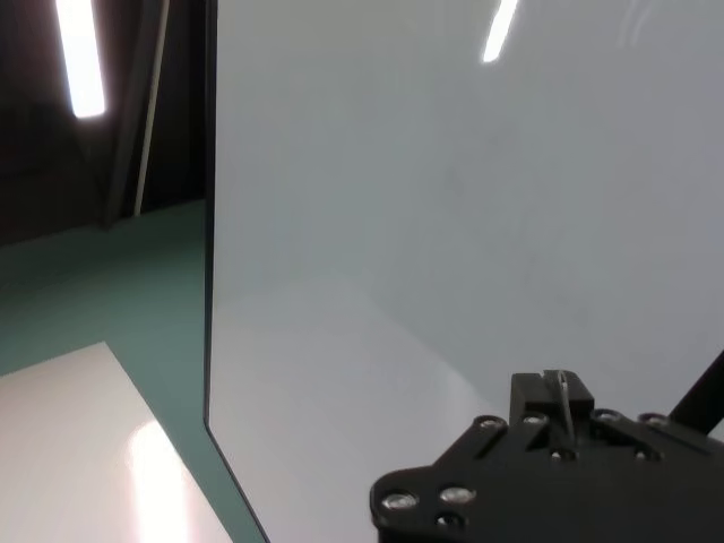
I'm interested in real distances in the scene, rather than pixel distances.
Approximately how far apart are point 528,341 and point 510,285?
2.9 centimetres

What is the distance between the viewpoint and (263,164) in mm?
537

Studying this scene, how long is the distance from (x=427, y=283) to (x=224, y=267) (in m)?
0.335

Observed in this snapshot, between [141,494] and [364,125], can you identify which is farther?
[141,494]

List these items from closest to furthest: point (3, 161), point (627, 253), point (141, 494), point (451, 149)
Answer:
point (627, 253) → point (451, 149) → point (141, 494) → point (3, 161)

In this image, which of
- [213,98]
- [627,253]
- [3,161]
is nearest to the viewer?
[627,253]

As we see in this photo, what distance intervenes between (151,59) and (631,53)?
5.672ft

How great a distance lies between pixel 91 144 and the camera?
202.4 cm

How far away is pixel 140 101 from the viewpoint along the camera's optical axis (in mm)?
1819

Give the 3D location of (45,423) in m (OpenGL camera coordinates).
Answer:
(-0.656, -0.286, -1.387)

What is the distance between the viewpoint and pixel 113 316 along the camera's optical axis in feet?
5.652

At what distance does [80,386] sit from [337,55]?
1.277 meters

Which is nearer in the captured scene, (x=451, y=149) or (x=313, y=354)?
(x=451, y=149)

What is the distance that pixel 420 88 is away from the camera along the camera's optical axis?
13.94 inches

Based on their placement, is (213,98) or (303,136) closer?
(303,136)

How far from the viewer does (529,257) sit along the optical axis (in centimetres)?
32.1

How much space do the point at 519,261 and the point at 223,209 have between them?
1.241 feet

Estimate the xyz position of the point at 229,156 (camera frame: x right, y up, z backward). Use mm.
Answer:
(-123, 107, -589)

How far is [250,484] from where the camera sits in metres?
0.807

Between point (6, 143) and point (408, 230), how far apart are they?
1.780m

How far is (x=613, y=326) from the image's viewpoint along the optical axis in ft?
0.957

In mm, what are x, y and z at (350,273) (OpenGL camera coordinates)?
(-16, 5, -468)

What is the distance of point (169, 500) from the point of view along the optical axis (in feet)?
4.127
